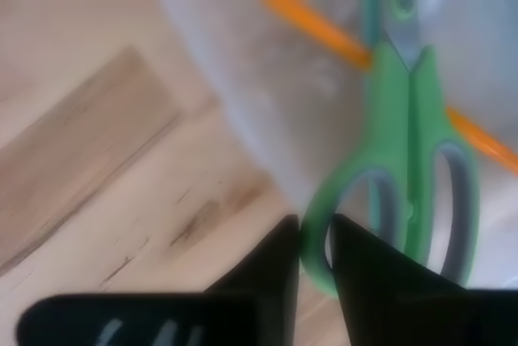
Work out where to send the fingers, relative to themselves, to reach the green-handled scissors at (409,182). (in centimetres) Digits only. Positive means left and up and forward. (-3.3, 1.3, 0.7)
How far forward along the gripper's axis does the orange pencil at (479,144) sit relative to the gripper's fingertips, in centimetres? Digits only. 4.1
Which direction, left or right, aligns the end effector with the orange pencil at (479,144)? right
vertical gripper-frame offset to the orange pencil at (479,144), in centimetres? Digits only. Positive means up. 1.8
